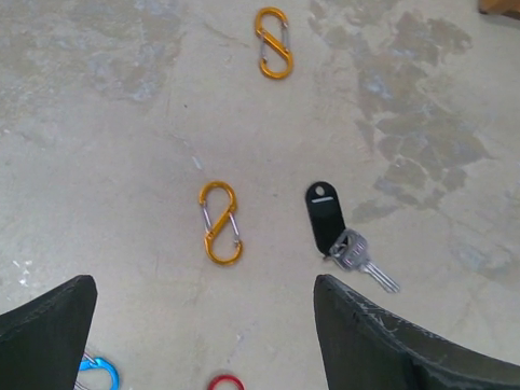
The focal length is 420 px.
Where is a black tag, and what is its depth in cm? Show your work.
Position in the image: (325, 213)
Endpoints: (317, 182), (333, 244)
Apparent size = √((333 − 317)² + (244 − 182)²) = 64 px
Real size ≈ 4.2 cm
Depth = focal length × real size / apparent size = 420 × 4.2 / 64 = 27.6 cm
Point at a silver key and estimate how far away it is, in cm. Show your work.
Position in the image: (349, 251)
Endpoints: (339, 239), (392, 292)
Apparent size = √((392 − 339)² + (292 − 239)²) = 75 px
Real size ≈ 5.0 cm
Depth = focal length × real size / apparent size = 420 × 5.0 / 75 = 28.0 cm
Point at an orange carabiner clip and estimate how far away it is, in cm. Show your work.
Position in the image: (282, 49)
Endpoints: (261, 44), (288, 41)
Apparent size = √((288 − 261)² + (44 − 41)²) = 27 px
Real size ≈ 1.9 cm
Depth = focal length × real size / apparent size = 420 × 1.9 / 27 = 29.6 cm
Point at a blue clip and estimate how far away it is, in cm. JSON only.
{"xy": [97, 362], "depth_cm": 23.3}
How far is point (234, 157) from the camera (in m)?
0.268
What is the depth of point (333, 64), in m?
0.289
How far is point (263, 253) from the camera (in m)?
0.261
